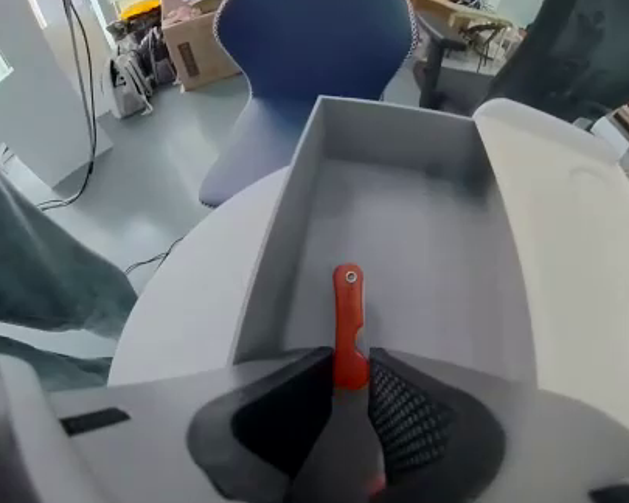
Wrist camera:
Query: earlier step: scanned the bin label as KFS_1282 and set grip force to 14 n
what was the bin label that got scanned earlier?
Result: the bin label was KFS_1282.
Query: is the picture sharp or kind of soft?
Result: it's a bit soft and grainy, especially toward the edges, but the main things are easy to make out.
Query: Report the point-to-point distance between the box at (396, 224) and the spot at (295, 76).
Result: 57.8 cm
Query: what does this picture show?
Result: it shows a gripper holding a red-handled object above an empty grey box on a white table, with a blue chair behind it.
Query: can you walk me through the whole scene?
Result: a gripper with dark fingertips is holding a red-handled object over an open grey box on a white round table. a blue chair sits just beyond the table, with a cardboard box and bags on the floor behind it. someone's legs or clothing show at the left, and there are cables on the grey floor.
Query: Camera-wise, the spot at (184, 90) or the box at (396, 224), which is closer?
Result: the box at (396, 224)
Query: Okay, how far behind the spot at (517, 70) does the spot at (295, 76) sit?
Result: 24.0 cm
